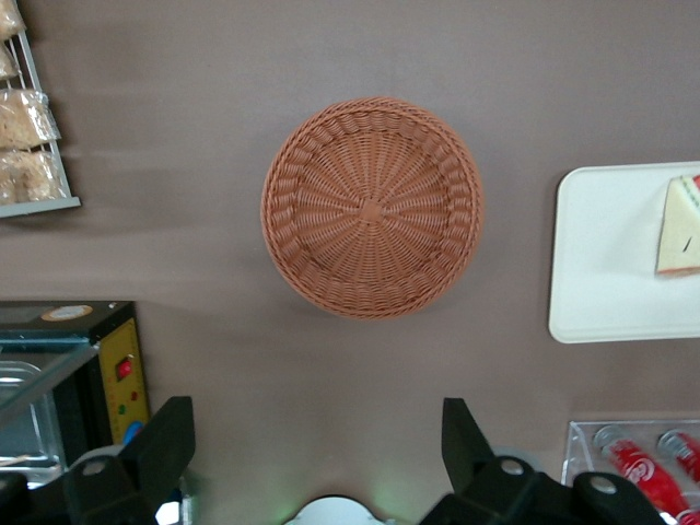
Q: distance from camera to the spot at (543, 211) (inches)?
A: Approximately 24.1 inches.
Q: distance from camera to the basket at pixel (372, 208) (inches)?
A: Approximately 23.5 inches.
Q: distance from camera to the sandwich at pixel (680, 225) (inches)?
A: Approximately 23.7 inches.
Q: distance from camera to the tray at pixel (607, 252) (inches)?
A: Approximately 24.6 inches.
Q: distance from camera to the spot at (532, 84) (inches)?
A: Approximately 22.5 inches.
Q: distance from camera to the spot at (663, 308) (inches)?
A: Approximately 25.5 inches.
